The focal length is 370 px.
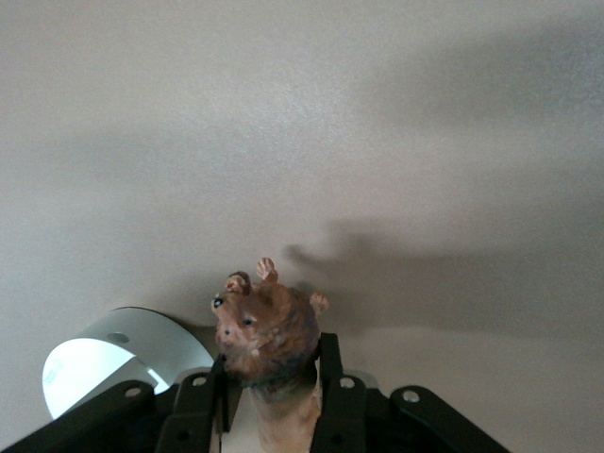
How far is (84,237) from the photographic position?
0.233 m

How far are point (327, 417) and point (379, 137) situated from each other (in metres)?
0.117

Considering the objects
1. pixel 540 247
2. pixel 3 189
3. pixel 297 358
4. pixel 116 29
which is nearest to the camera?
pixel 297 358

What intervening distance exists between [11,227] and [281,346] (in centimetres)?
24.0

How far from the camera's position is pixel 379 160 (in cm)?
16.7

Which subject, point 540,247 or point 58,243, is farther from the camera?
point 58,243

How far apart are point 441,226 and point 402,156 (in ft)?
0.120

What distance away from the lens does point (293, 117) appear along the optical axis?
172mm

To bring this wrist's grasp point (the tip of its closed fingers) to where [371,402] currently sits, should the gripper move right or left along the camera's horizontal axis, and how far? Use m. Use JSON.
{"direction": "right", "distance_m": 0.031}

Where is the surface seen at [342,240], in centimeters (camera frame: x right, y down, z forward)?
(1.9, 0.5, 18.4)

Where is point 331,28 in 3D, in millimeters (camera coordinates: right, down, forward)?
(12, -87, 156)

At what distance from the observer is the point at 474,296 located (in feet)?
0.567

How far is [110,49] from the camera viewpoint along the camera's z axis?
7.42 inches

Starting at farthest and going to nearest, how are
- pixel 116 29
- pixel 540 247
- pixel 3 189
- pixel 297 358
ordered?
pixel 3 189 > pixel 116 29 > pixel 540 247 > pixel 297 358

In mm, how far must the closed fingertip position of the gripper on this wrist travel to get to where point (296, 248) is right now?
60

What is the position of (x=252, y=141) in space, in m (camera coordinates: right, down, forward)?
(-0.026, -0.044, 0.182)

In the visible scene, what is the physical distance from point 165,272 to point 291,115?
123 millimetres

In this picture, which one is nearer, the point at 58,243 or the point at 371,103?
the point at 371,103

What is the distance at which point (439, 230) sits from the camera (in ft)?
0.553

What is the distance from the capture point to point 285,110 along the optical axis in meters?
0.172

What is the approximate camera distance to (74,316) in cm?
25.9

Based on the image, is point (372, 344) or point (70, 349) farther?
point (70, 349)

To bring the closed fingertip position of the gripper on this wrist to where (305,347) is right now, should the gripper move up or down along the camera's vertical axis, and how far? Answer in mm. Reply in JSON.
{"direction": "up", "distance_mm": 23}

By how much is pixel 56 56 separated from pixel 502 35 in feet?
0.728

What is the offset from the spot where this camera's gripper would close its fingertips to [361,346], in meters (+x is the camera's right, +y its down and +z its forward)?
(0.041, 0.001, 0.034)

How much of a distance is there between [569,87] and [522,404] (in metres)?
0.149

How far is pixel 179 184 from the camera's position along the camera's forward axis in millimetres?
201
